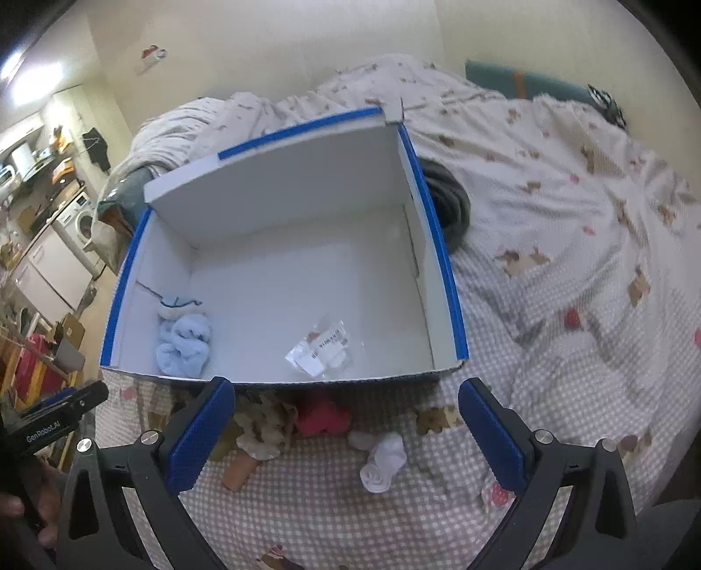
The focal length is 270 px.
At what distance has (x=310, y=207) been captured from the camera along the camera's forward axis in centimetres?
32.9

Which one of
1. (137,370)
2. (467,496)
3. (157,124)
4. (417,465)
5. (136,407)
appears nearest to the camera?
(467,496)

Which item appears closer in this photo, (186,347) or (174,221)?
(186,347)

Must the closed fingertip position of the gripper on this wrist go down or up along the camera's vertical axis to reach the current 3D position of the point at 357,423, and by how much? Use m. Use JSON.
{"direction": "down", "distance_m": 0.072}

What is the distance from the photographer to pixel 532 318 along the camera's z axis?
0.793ft

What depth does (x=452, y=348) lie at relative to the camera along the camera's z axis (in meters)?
0.152

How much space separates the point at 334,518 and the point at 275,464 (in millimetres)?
77

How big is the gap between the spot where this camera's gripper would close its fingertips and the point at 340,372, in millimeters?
136

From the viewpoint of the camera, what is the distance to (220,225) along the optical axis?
0.343 meters

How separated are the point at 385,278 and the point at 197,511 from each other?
12.58 inches

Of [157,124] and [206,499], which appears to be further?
[157,124]

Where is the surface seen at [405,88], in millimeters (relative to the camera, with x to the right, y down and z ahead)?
(249, -937, 874)

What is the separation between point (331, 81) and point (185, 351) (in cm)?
138.1

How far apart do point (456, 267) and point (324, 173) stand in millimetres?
193

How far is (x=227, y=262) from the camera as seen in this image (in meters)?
0.358

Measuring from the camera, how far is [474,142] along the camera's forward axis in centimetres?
49.1

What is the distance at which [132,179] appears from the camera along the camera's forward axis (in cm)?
46.7

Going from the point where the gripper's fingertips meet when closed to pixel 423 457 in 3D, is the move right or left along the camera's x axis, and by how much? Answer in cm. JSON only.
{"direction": "right", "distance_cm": 5.8}

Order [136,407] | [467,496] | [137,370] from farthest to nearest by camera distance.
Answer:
[136,407] → [137,370] → [467,496]

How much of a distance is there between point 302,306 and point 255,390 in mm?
111

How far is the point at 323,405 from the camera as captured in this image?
0.707 ft

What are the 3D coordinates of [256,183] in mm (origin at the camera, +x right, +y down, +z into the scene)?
(-109, -143, 283)

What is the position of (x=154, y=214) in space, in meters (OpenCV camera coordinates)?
(-0.270, -0.125, 0.290)

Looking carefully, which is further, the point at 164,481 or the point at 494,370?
the point at 494,370

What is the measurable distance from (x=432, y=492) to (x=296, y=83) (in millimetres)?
1830

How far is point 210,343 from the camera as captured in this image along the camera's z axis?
30.7 centimetres

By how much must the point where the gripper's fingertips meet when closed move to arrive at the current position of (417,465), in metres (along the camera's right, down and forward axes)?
(0.053, 0.091, 0.052)
